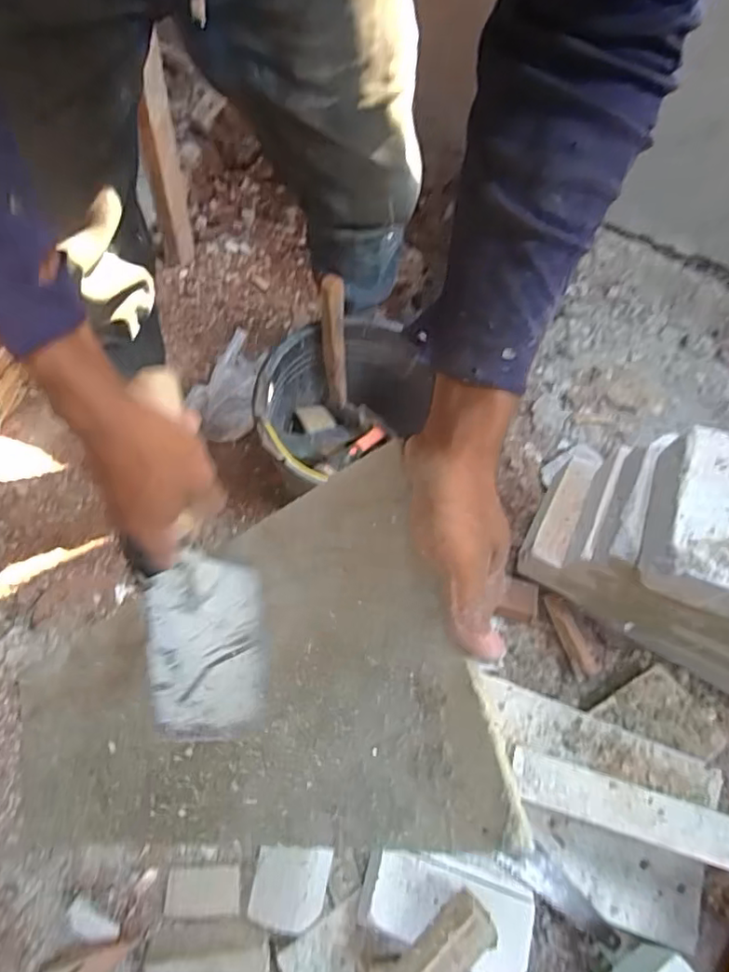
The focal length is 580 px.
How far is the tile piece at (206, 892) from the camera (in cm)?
78.4
